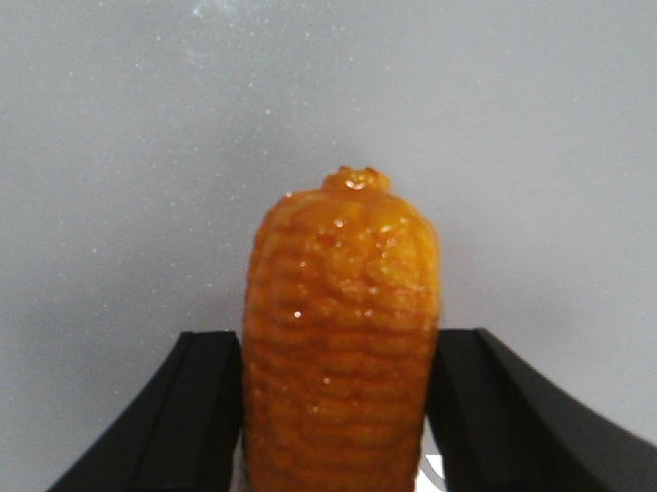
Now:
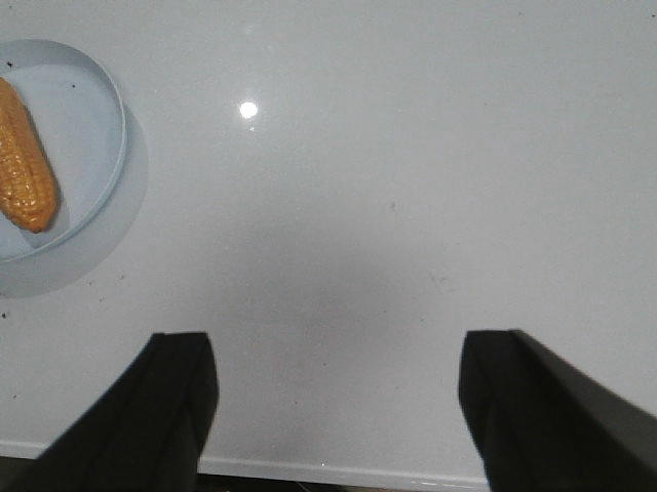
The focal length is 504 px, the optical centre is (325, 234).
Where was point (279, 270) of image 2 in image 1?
out of view
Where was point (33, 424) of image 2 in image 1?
out of view
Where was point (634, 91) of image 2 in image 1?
out of view
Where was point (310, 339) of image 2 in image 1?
out of view
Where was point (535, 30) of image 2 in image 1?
out of view
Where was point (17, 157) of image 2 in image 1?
out of view
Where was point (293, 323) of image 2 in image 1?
out of view
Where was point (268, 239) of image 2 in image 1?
out of view
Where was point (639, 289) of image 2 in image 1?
out of view
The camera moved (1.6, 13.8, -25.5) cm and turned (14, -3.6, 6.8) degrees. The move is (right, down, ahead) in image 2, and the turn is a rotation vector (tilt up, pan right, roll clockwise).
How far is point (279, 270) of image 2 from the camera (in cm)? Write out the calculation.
In image 1: out of view, so can't triangulate
Depth ≈ 36.0 cm
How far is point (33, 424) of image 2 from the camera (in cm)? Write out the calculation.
In image 1: out of view, so can't triangulate
Depth ≈ 34.2 cm
